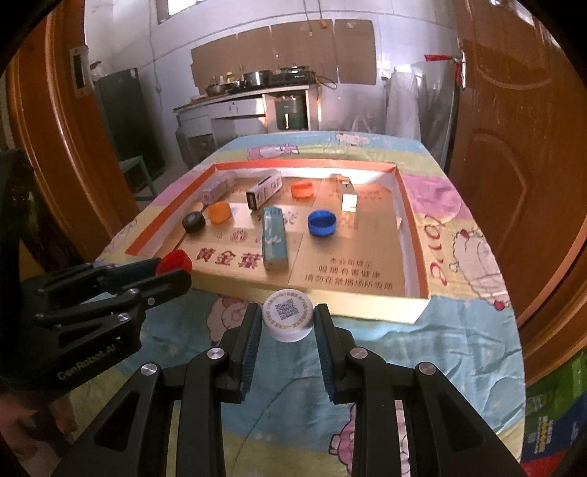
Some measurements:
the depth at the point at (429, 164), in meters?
It's 0.370 m away.
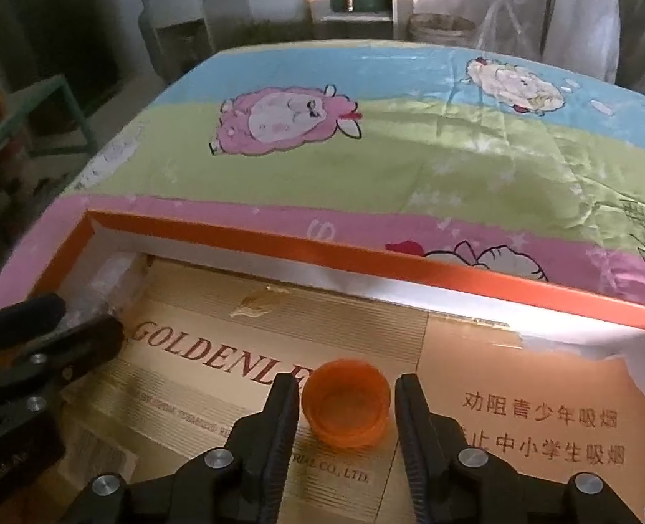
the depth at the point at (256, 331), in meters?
It's 0.158 m away.
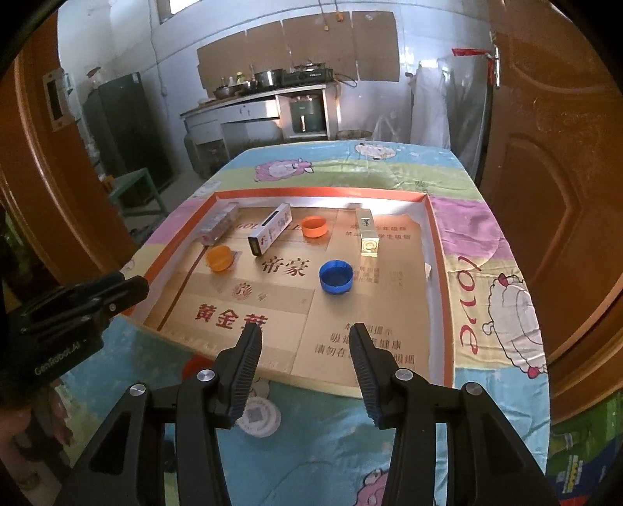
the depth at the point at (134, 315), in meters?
It's 0.207 m away.
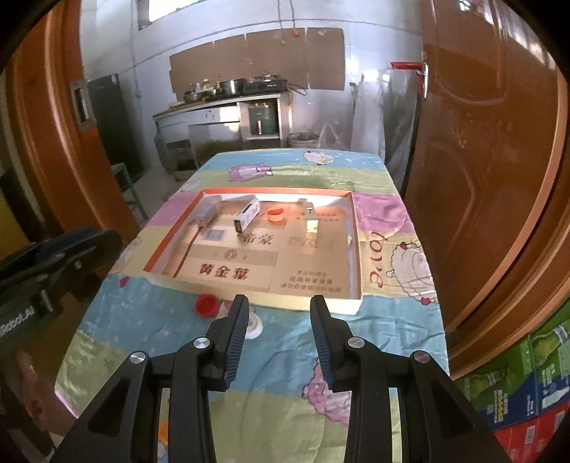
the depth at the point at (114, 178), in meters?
It's 0.320 m away.
